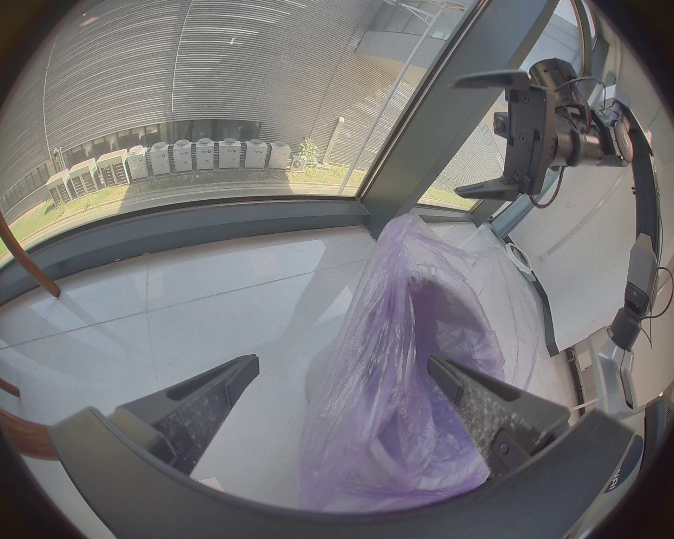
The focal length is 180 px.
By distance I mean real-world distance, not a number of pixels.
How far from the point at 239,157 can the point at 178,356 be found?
0.41 meters

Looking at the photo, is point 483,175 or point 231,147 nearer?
point 231,147

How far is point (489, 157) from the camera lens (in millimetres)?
766

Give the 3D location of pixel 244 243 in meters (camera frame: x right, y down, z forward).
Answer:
(-0.201, -0.058, 0.375)

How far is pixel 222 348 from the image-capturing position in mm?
247

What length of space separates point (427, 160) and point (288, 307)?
475 millimetres

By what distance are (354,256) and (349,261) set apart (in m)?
0.03

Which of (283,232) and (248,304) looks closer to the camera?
(248,304)

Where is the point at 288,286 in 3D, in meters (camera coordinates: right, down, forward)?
(-0.097, 0.034, 0.358)

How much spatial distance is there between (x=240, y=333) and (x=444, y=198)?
1.19m

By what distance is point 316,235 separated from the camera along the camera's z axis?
47.5cm

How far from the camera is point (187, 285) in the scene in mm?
274

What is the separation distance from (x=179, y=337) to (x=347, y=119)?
58.5 cm

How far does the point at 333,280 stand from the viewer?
412 mm

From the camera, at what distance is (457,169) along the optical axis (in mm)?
766

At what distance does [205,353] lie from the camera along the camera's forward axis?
0.23 metres

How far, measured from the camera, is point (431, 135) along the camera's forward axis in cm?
35.7

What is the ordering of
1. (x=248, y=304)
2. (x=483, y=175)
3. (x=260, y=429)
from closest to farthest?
1. (x=260, y=429)
2. (x=248, y=304)
3. (x=483, y=175)

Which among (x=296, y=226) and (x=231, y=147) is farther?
(x=296, y=226)

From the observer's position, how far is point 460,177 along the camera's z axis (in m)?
0.83

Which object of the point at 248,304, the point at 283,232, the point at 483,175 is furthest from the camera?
the point at 483,175

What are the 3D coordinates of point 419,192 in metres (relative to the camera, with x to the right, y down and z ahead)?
(0.235, -0.217, 0.466)

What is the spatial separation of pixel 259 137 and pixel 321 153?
0.17 m
